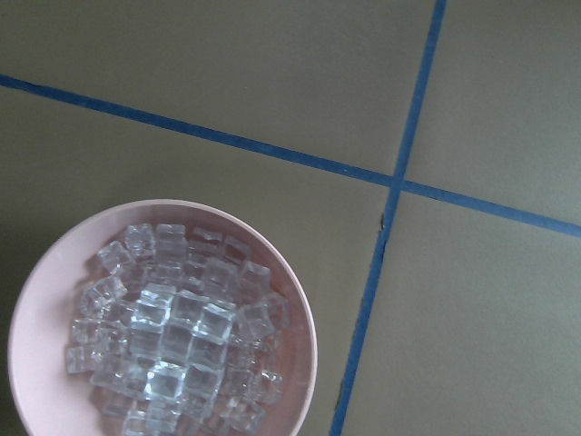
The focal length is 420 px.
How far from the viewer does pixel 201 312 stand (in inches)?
12.46

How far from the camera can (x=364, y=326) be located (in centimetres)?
37.1

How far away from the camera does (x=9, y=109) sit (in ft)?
1.237

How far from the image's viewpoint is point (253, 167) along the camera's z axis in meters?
0.377

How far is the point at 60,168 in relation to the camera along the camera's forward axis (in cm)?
37.5

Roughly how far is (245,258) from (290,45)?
0.199m

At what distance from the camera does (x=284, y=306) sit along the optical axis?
12.81 inches

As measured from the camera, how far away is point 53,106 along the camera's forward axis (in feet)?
1.238

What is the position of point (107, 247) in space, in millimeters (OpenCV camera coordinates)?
(-141, 24, 322)

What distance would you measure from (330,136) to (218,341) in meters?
0.200

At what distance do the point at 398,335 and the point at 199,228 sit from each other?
0.197m

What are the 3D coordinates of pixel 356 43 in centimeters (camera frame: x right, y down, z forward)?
(5.9, -15.9, 38.4)

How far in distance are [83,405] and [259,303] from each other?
154mm

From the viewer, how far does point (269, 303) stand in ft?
1.053

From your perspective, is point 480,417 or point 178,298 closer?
point 178,298

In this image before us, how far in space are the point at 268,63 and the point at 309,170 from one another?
0.105 metres

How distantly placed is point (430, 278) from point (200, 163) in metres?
0.230

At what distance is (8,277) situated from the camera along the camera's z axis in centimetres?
37.0

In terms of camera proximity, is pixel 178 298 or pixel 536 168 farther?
pixel 536 168

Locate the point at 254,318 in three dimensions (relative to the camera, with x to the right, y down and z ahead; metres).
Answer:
(-0.028, 0.077, 0.320)

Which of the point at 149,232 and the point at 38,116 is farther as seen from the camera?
the point at 38,116
